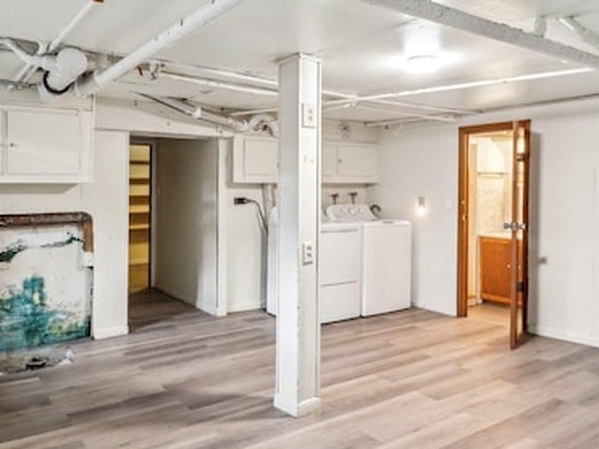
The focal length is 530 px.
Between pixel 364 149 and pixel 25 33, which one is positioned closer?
pixel 25 33

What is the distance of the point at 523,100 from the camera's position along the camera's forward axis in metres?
4.80

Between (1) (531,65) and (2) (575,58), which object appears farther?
(1) (531,65)

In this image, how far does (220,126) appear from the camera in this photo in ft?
17.8

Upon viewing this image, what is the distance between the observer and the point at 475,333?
5090 millimetres

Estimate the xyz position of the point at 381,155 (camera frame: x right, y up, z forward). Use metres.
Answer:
(1.05, 0.88, 6.68)

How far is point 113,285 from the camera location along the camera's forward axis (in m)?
4.94

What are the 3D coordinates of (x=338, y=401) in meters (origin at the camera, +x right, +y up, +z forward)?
(0.25, -1.13, 3.49)

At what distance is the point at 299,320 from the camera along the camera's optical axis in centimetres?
322

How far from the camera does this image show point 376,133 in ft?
22.0

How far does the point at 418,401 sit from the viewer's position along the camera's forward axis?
3.50 metres

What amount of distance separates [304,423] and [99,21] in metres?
2.47

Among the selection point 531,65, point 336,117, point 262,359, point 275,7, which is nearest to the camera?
point 275,7

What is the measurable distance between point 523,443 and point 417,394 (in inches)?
31.2

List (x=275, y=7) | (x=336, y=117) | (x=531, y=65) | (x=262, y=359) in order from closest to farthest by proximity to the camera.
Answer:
(x=275, y=7) < (x=531, y=65) < (x=262, y=359) < (x=336, y=117)

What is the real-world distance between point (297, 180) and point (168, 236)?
4017mm

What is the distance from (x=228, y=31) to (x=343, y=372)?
256 cm

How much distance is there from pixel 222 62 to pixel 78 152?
1.68m

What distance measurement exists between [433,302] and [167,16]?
4.51 m

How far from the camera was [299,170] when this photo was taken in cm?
316

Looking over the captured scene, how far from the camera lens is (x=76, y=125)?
4372mm

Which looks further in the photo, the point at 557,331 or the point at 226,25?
the point at 557,331

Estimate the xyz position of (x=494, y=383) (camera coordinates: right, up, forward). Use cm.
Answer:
(139, -112, 382)
